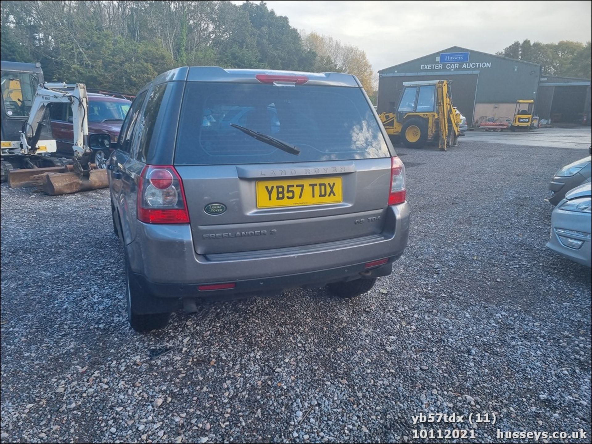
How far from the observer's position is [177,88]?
7.37 feet

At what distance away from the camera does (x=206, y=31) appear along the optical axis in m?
9.81

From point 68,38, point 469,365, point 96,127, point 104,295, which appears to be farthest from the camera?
point 96,127

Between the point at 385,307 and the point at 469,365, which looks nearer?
the point at 469,365

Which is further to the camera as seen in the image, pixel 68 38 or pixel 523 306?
pixel 68 38

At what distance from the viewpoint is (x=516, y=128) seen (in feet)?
74.7

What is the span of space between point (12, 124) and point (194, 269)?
9.93 meters

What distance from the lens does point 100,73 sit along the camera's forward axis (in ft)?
38.3

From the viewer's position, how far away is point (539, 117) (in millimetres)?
6938

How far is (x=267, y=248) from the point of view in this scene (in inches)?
89.2

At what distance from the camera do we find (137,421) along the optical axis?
199cm

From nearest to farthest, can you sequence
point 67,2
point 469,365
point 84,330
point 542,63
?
1. point 542,63
2. point 469,365
3. point 84,330
4. point 67,2

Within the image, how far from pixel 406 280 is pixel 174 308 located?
2.24 meters

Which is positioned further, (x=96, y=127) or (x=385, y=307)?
(x=96, y=127)

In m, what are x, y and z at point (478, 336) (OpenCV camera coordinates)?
(1.29, 0.80, 2.69)

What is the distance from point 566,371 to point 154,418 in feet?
7.69

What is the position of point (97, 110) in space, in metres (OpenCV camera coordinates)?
(-5.09, -2.86, 9.82)

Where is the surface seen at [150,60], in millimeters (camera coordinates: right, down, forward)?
(-3909, -4336, 10273)

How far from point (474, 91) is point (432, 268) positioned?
2390 cm

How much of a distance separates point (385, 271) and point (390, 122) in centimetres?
1462

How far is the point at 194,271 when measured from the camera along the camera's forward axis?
211 cm

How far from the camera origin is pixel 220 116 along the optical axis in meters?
2.26

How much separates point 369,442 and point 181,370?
1.20 meters
